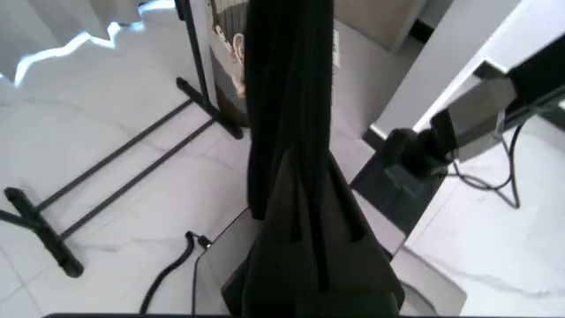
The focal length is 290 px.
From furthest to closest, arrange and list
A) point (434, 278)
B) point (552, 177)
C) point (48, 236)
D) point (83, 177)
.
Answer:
point (552, 177) > point (83, 177) > point (48, 236) > point (434, 278)

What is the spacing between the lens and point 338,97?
4.355ft

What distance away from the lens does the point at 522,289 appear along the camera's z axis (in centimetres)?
103.1

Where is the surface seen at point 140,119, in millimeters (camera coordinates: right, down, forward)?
(-579, -165, 1178)

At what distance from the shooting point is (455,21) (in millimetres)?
717

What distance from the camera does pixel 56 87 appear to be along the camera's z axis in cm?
120.1

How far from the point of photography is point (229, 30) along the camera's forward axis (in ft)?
3.719

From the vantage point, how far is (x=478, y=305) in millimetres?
984

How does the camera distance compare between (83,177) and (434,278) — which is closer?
(434,278)

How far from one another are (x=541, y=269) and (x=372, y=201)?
1.013 m

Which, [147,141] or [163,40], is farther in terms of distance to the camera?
[163,40]

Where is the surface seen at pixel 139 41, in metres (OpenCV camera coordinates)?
(-0.681, -0.566, 1.371)

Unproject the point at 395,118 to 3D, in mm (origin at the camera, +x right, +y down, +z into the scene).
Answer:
(420, -150, 1052)

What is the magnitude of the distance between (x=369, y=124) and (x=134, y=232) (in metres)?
1.025

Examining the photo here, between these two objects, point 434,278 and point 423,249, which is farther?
point 423,249

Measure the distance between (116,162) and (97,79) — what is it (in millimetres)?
438

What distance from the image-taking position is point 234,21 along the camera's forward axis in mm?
1135

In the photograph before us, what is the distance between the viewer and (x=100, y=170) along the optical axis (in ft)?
3.460

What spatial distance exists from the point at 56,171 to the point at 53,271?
14.13 inches

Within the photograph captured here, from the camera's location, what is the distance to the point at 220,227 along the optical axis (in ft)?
3.286

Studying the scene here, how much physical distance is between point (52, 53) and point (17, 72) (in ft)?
0.507

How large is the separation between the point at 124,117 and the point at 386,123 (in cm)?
105.0

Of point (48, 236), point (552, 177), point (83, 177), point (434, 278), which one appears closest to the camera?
point (434, 278)
